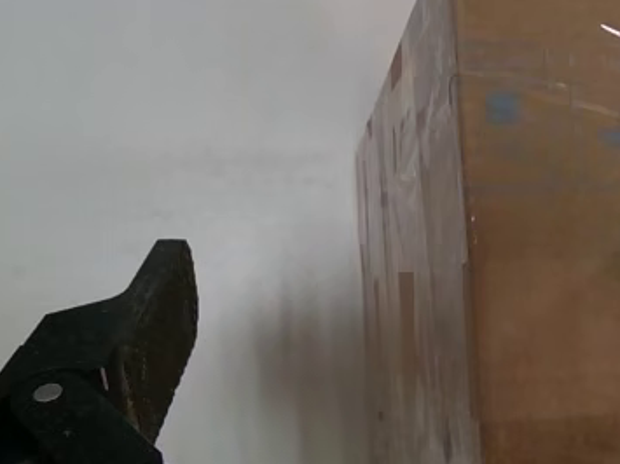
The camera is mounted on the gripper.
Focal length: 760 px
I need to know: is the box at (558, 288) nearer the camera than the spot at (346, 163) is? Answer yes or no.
yes
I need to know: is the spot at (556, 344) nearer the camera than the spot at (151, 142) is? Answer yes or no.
yes
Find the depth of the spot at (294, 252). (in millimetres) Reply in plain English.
It's 386 millimeters away.
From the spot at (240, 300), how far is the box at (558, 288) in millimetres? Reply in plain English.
Around 267 millimeters, point to point.
